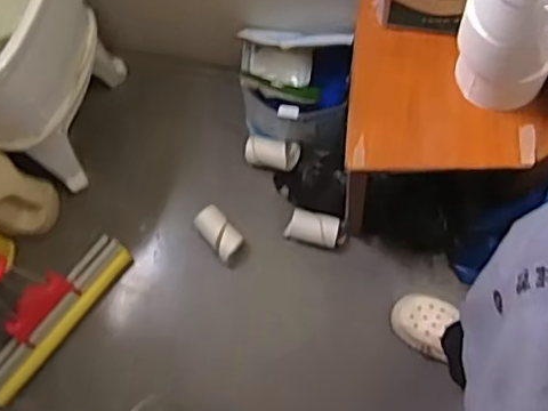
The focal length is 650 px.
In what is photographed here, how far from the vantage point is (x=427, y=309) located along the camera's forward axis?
1.281 meters

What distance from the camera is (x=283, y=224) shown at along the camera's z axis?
138.6cm

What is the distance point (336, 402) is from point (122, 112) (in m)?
0.821

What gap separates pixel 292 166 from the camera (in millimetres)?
1421

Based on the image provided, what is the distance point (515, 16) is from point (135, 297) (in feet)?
3.057

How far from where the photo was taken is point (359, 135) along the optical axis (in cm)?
106.4

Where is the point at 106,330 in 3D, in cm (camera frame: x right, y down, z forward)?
(-34.5, 25.4, 136.7)

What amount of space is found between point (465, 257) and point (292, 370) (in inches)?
16.63

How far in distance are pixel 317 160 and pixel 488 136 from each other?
429 millimetres

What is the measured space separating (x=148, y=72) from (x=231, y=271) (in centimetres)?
54.1

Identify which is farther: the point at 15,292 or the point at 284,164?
the point at 284,164

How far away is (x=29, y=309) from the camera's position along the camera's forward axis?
49.89 inches

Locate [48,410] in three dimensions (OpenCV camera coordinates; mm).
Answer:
(-443, 399, 1316)

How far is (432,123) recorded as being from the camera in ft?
3.527

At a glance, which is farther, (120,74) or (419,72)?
(120,74)

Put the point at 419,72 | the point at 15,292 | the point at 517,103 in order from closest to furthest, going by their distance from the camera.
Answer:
the point at 517,103, the point at 419,72, the point at 15,292

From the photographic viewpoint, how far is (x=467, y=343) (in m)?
0.637

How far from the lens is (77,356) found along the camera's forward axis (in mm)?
1350

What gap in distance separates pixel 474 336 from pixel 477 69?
48.8 cm

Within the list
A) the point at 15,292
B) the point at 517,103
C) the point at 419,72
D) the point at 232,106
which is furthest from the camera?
the point at 232,106

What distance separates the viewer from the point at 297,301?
4.558 feet

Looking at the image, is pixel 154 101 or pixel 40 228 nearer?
pixel 40 228

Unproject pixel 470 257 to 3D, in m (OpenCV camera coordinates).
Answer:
(0.384, 0.098, 1.276)
